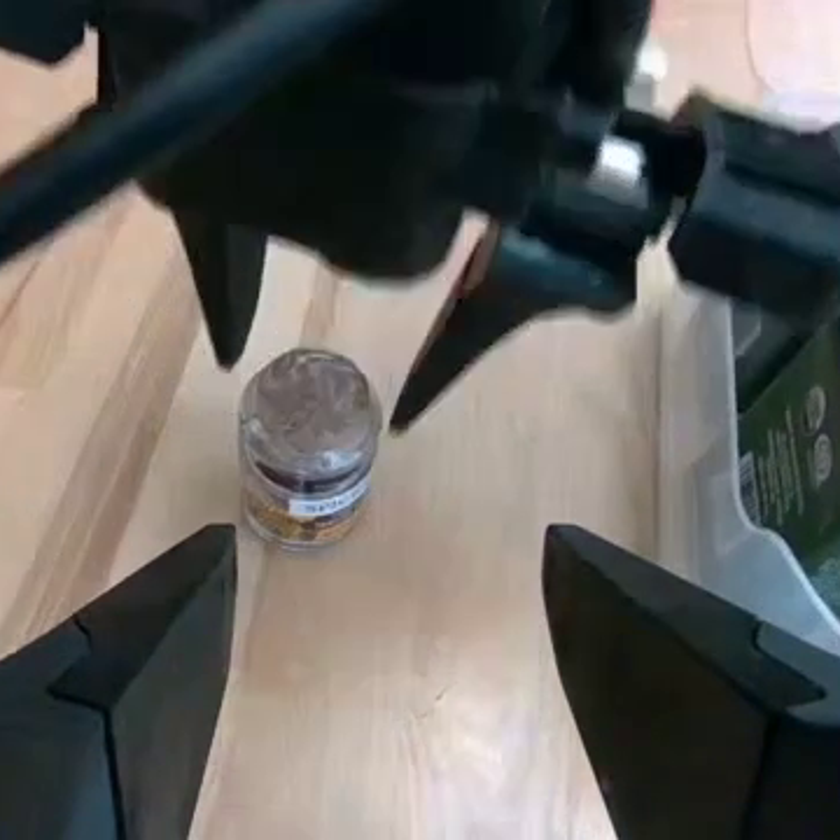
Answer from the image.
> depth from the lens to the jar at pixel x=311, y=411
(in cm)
The camera is 20 cm from the jar at pixel x=311, y=411.
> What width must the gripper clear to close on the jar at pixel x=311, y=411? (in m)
My estimate is 0.04 m.
